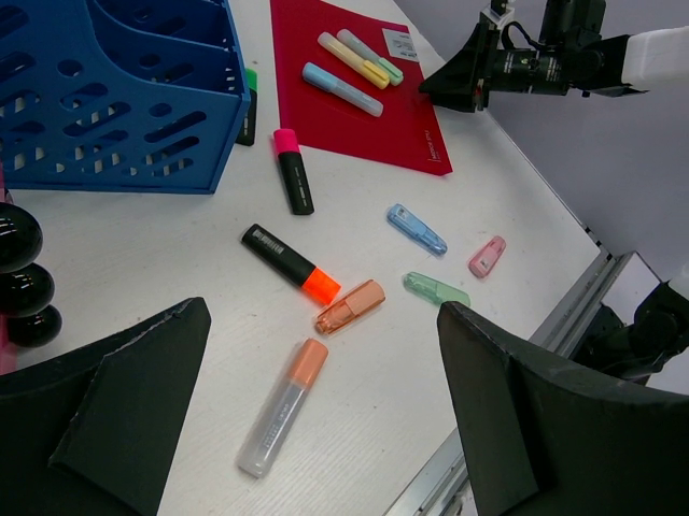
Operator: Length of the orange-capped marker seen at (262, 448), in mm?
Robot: 116mm or so.
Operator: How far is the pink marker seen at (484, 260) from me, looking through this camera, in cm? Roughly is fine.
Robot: Roughly 54cm from the viewpoint.
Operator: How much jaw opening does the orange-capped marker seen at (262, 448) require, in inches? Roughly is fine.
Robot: I'd say 1in.
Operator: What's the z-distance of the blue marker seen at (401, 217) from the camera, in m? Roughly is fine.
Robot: Around 0.50m.
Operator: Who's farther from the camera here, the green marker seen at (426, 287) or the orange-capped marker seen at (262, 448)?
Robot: It's the green marker.
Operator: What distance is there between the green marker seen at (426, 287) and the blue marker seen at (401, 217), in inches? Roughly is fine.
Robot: About 4in apart.
